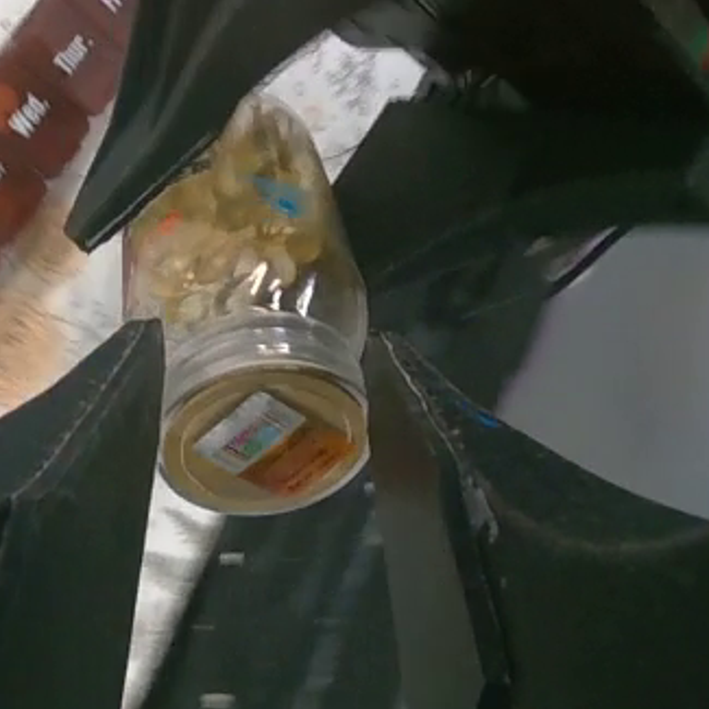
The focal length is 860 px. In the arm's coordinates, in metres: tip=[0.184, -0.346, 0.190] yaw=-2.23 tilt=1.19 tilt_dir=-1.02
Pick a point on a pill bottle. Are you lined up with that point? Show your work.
Pill bottle: pixel (247, 273)
Spot straight below the gripper: (263, 346)
Error right in the image: about 0.003 m
Error up in the image: about 0.015 m
Image right, in the arm's axes = (cos(yaw), sin(yaw)) = (cos(-2.23), sin(-2.23)) = (-0.612, -0.790)
Image up, in the arm's axes = (-sin(yaw), cos(yaw)) = (0.790, -0.612)
Move = error right * image right + error up * image up = 0.003 * (-0.612, -0.790) + 0.015 * (0.790, -0.612) = (0.010, -0.012) m
Goal = tip + move = (0.184, -0.346) + (0.010, -0.012) = (0.194, -0.358) m
Length of the move = sqrt(0.010^2 + (-0.012)^2) = 0.016 m
Lined up (within 0.02 m)? 0.016 < 0.02, so yes
